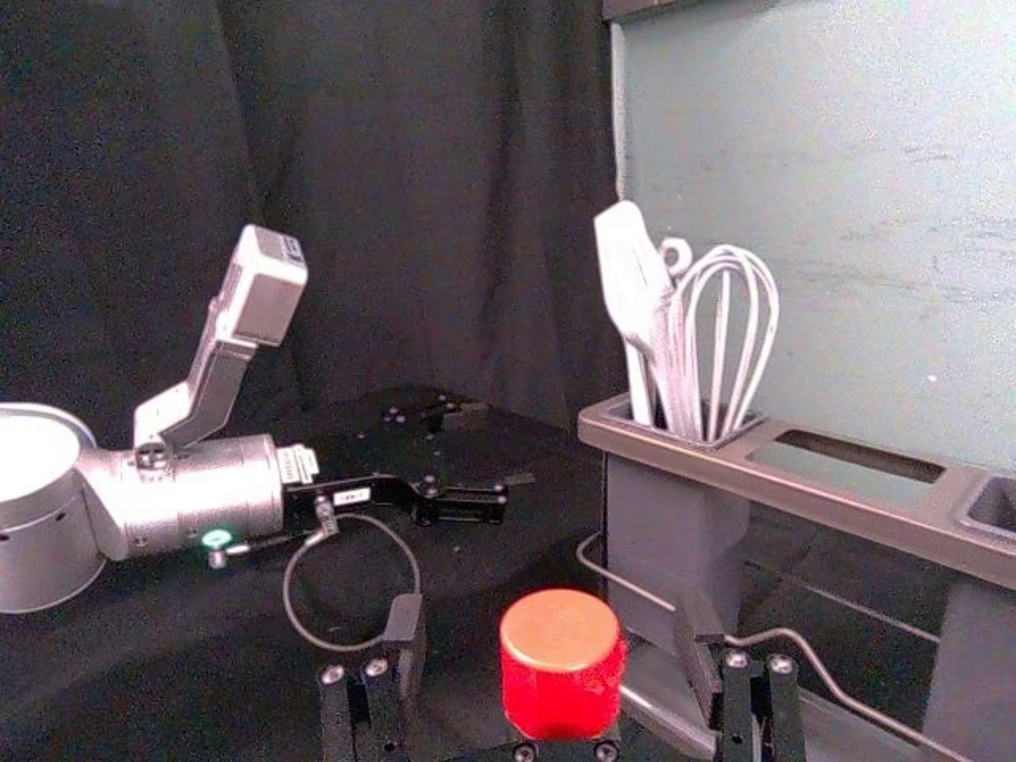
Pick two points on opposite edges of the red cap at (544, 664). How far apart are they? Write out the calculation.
Actual span: about 2.9 cm
Edges: (502, 664), (623, 664)
Span in the image = 623 - 502 = 121 px
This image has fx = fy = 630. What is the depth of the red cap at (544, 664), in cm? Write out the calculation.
Distance from the camera = focal length * actual span / span in the image = 630 * 2.9 / 121 = 15.1 cm
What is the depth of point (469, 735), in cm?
32.4
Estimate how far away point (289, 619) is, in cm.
41.7
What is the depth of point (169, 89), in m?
0.646
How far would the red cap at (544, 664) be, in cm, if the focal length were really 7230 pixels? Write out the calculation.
Distance from the camera = focal length * actual span / span in the image = 7230 * 2.9 / 121 = 173.3 cm
